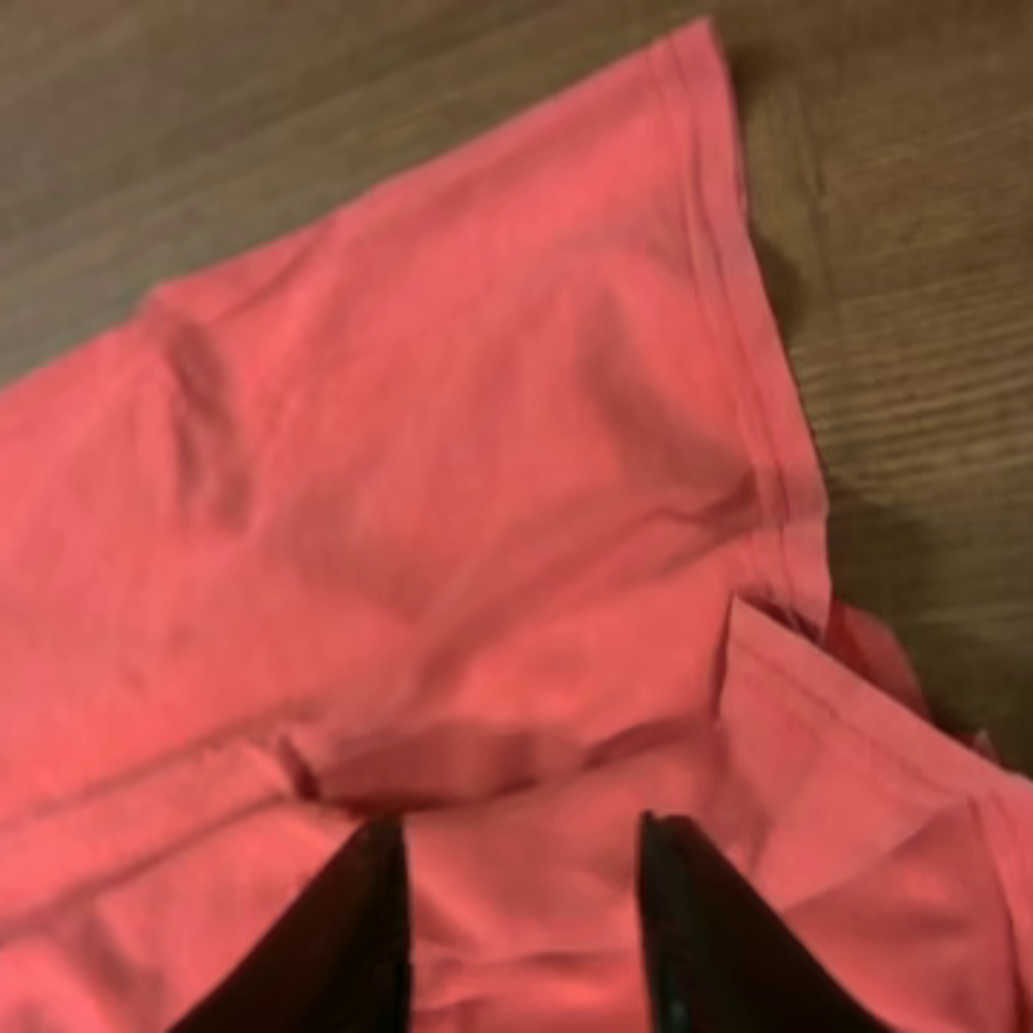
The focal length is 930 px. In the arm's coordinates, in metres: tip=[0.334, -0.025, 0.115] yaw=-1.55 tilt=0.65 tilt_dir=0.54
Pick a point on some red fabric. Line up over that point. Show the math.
Red fabric: at (354, 555)
Spot straight below the gripper: (738, 735)
Gap right in the image: about -0.105 m
Gap up in the image: about 0.043 m
Image right, in the arm's axes = (cos(yaw), sin(yaw)) = (cos(-1.55), sin(-1.55)) = (0.021, -1.000)
Image up, in the arm's axes = (-sin(yaw), cos(yaw)) = (1.000, 0.021)
Move = gap right * image right + gap up * image up = -0.105 * (0.021, -1.000) + 0.043 * (1.000, 0.021) = (0.041, 0.106) m
Target = tip + move = (0.334, -0.025) + (0.041, 0.106) = (0.375, 0.081) m
Length of the move = sqrt(0.041^2 + 0.106^2) = 0.114 m
Lined up to begin with (within 0.02 m)? 0.114 >= 0.02, so no
